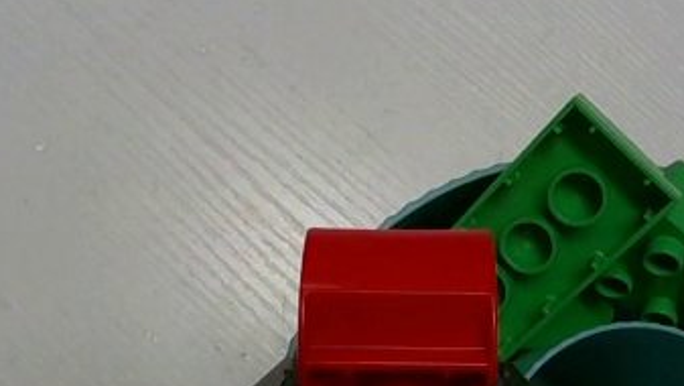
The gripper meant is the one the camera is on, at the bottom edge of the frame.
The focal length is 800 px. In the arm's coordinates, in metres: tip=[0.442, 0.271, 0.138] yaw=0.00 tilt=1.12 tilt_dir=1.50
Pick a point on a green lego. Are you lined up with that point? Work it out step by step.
Green lego: at (579, 198)
Spot straight below the gripper: (399, 380)
Error right in the image ≈ 0.041 m
Error up in the image ≈ 0.042 m
Image right, in the arm's axes = (cos(yaw), sin(yaw)) = (cos(0.00), sin(0.00)) = (1.000, 0.000)
Image up, in the arm's axes = (-sin(yaw), cos(yaw)) = (0.000, 1.000)
Move = error right · image right + error up · image up = 0.041 · (1.000, 0.000) + 0.042 · (0.000, 1.000) = (0.041, 0.042) m
Target = tip + move = (0.442, 0.271) + (0.041, 0.042) = (0.483, 0.313) m
Distance to move = √(0.041² + 0.042²) = 0.059 m
Lined up (within 0.02 m)? 0.059 ≥ 0.02, so no
